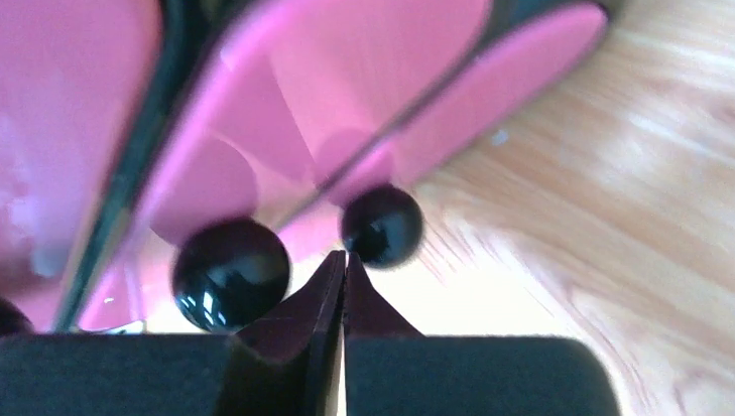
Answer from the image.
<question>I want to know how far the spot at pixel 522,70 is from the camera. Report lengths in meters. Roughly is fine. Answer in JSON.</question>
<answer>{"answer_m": 0.11}</answer>
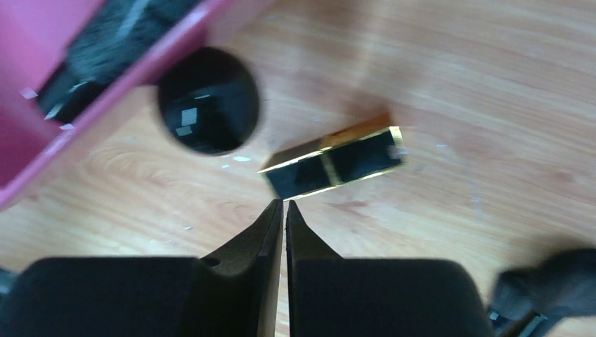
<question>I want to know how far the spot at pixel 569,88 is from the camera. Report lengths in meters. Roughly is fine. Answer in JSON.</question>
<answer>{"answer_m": 0.14}</answer>
